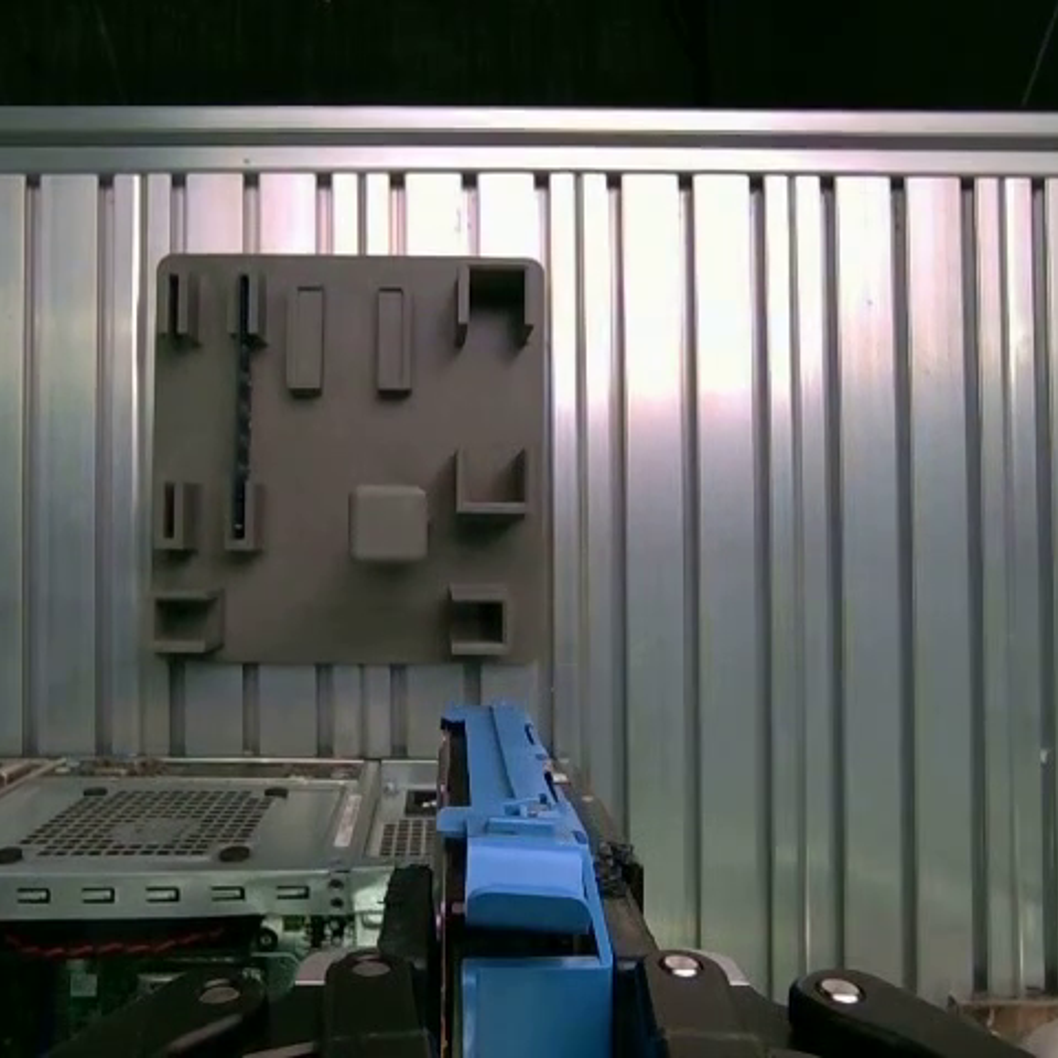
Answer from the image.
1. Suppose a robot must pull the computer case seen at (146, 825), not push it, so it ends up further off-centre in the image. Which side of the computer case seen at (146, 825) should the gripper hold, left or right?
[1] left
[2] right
[1] left
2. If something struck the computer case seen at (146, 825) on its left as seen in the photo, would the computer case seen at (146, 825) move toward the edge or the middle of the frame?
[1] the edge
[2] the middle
[2] the middle
